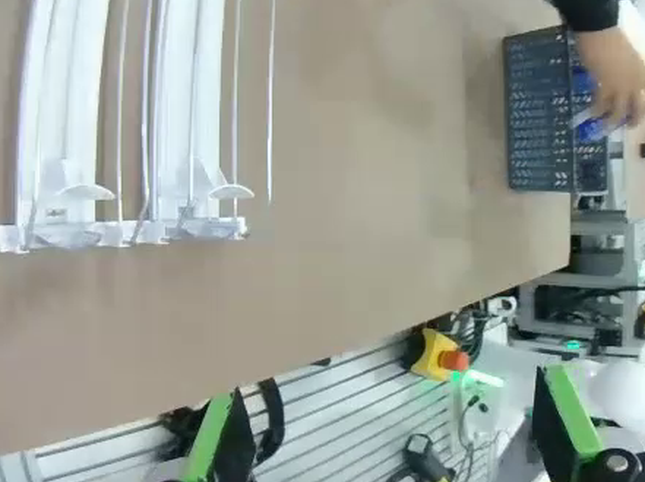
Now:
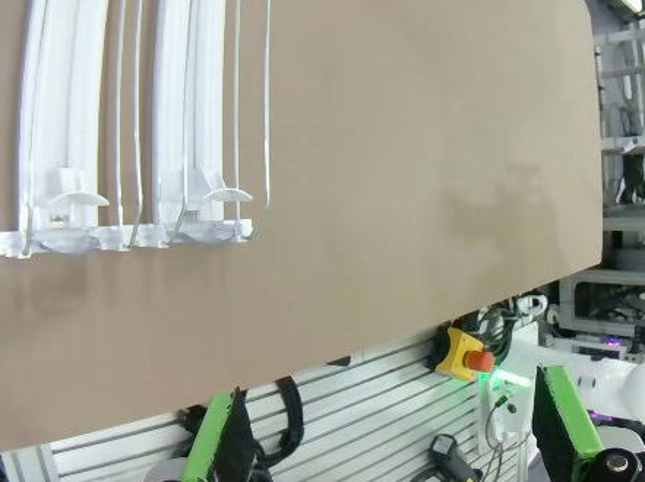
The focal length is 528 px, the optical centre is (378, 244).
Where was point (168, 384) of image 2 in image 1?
[163, 384]
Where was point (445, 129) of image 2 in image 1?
[428, 132]
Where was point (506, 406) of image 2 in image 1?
[478, 406]
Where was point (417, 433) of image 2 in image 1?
[392, 432]
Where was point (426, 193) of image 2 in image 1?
[409, 195]
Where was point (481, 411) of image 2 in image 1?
[454, 410]
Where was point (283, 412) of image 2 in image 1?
[264, 413]
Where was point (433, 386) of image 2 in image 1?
[408, 386]
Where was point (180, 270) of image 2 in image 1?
[176, 268]
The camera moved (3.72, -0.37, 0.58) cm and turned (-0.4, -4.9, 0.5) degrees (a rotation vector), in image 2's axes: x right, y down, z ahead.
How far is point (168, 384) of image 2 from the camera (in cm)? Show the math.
Same point in image 1: (163, 384)
Lens distortion: too large to triangulate
Estimated depth ≈ 43.5 cm
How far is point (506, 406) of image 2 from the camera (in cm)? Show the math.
Same point in image 1: (478, 406)
Lens distortion: too large to triangulate
Estimated depth ≈ 104.0 cm
